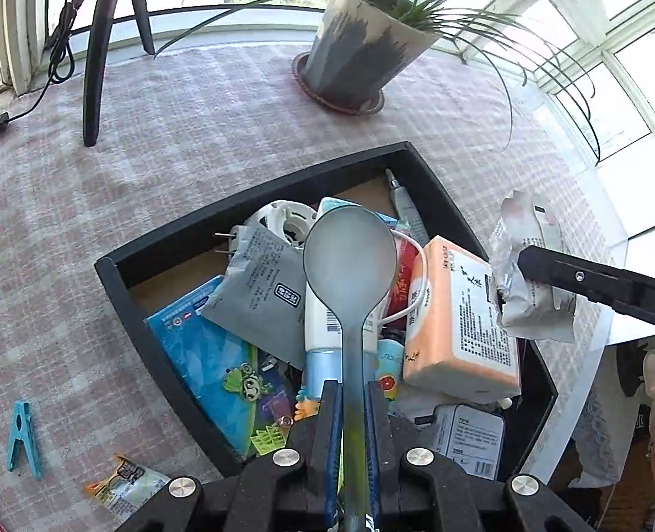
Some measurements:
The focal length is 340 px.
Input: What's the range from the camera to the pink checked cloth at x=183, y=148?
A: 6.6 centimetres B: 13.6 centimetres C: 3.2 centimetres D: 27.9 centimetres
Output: D
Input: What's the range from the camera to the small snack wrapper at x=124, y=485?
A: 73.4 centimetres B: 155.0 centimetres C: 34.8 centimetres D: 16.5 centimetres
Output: D
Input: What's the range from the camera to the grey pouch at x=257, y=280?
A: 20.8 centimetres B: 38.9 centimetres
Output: A
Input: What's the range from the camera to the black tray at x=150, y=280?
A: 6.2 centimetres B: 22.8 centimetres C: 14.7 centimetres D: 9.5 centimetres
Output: B
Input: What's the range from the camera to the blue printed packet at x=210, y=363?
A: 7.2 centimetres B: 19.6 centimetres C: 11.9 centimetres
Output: B
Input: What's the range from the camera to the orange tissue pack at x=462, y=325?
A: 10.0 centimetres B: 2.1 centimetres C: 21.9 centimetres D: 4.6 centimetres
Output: C
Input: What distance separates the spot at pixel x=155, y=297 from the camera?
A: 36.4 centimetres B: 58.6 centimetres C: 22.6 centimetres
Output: C
